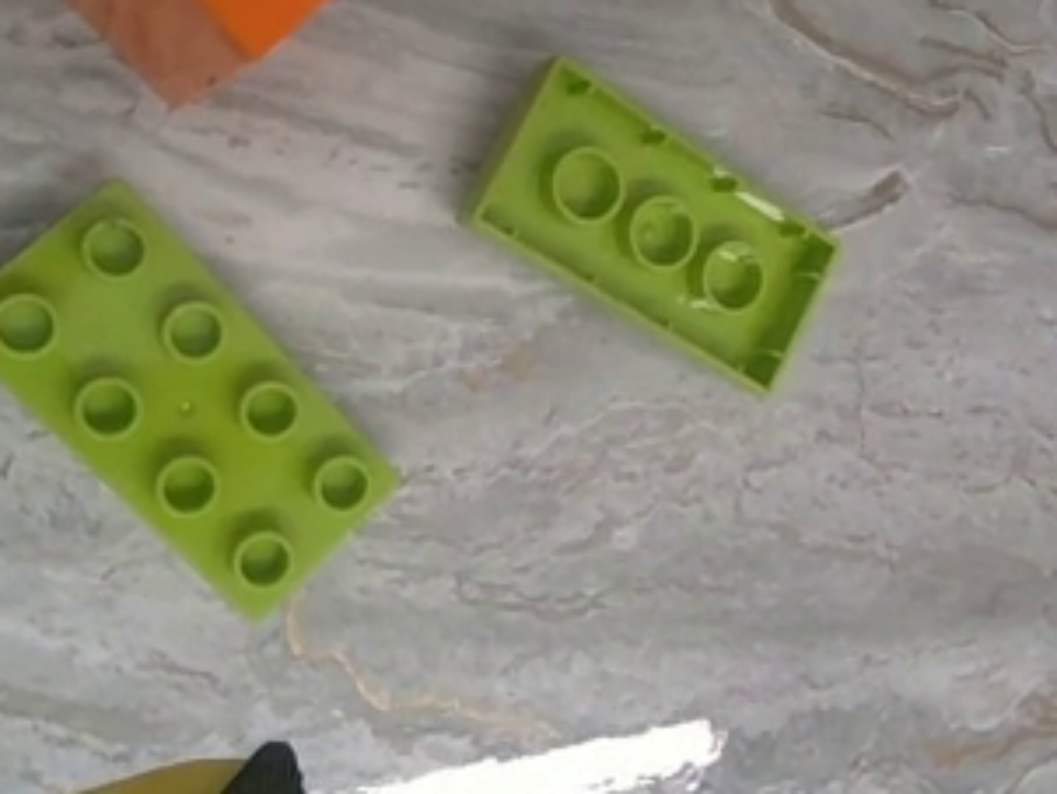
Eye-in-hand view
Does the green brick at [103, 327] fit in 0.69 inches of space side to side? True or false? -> False.
